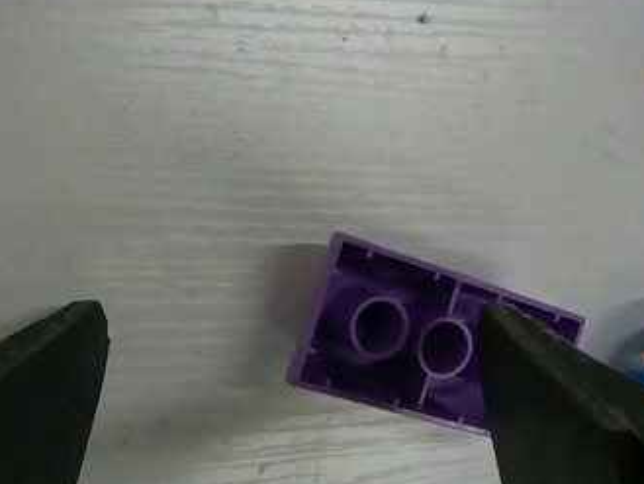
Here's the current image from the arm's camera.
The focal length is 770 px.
Point to a flat purple brick.
(x=429, y=332)

